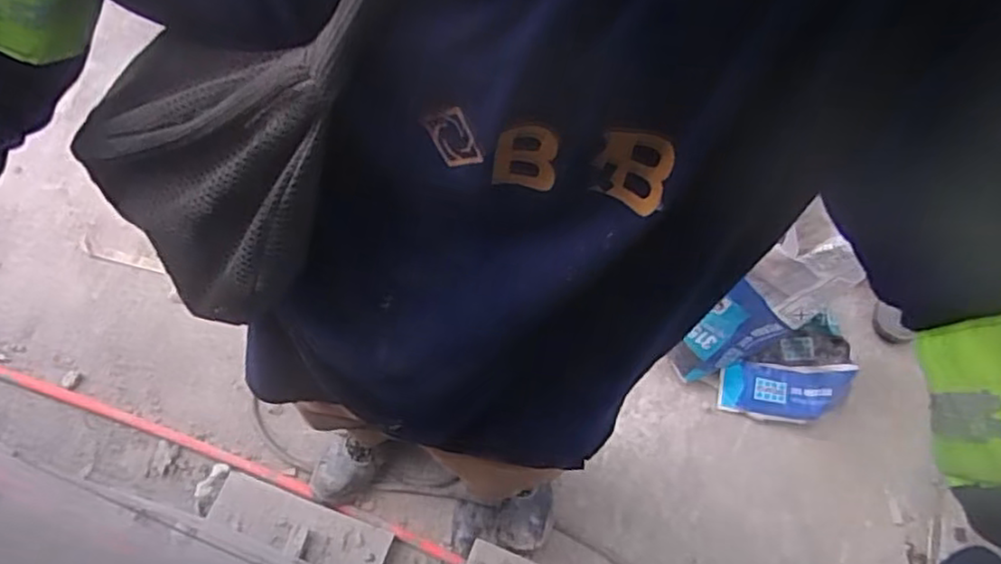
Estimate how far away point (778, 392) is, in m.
1.44
